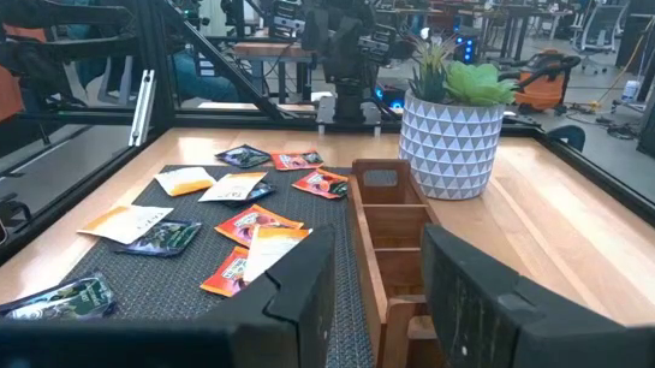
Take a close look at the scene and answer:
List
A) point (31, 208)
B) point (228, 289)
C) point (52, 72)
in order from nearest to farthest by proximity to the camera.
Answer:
point (228, 289), point (31, 208), point (52, 72)

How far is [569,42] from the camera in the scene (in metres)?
4.118

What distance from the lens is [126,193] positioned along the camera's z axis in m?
0.513

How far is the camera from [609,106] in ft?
12.560

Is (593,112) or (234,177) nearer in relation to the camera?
(234,177)

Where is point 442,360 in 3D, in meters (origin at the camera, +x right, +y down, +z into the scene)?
(0.082, 0.125, 0.274)

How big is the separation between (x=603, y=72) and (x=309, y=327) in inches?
209.10

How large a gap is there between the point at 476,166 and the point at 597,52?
184.87 inches

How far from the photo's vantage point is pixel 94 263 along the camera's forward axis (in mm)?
380

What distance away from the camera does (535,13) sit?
3.810m

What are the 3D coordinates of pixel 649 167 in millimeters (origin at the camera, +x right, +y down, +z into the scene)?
(2438, -123, 2856)

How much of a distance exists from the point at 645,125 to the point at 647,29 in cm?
94.4

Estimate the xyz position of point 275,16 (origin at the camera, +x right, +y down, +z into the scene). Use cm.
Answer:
(-7.4, -24.2, 56.4)

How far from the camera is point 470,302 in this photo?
0.075 meters

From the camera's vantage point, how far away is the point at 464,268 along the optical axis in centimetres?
7.9

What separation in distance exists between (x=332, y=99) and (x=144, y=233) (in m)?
0.492

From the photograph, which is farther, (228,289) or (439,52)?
(439,52)

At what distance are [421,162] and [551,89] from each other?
4022 millimetres

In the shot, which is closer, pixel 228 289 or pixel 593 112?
pixel 228 289

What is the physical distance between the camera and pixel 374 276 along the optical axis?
11.74 inches

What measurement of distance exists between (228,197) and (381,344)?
293mm

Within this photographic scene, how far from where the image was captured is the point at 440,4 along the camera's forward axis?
361.8cm

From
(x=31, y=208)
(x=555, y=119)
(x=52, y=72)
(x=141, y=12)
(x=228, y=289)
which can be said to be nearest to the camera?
(x=228, y=289)
